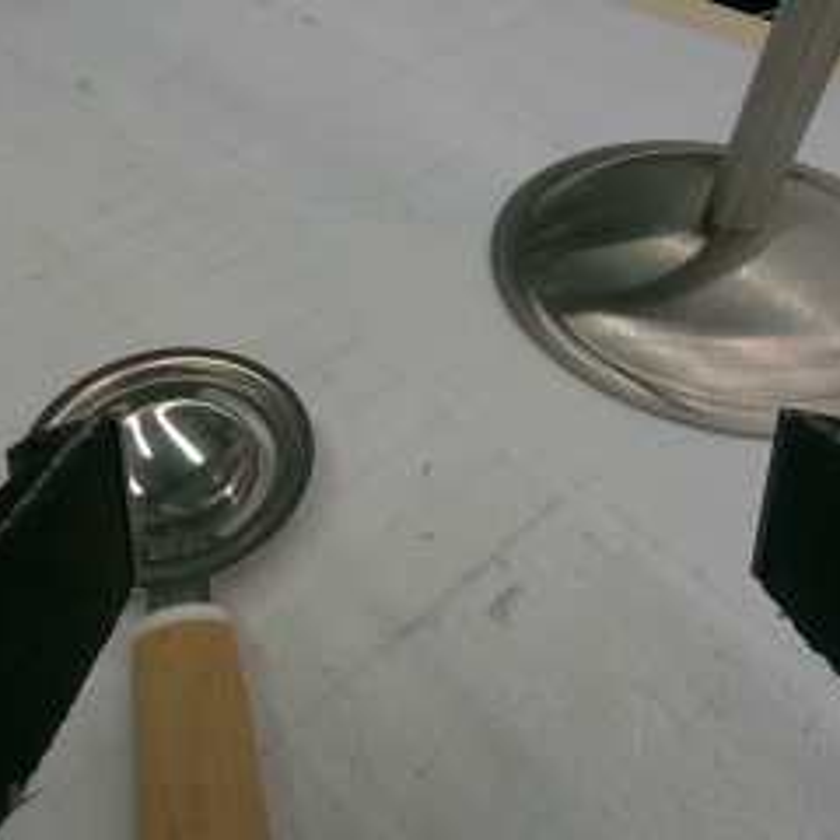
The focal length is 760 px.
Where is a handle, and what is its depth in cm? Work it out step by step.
Pixel: (201, 796)
Edges: (137, 724), (249, 720)
Span in pixels = √((249 − 137)² + (724 − 720)²) = 112 px
True span ≈ 2.1 cm
Distance from the camera = focal length × true span / span in pixels = 760 × 2.1 / 112 = 14.2 cm
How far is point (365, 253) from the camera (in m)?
0.260
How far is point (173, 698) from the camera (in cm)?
14.3
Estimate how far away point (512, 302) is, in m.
0.237
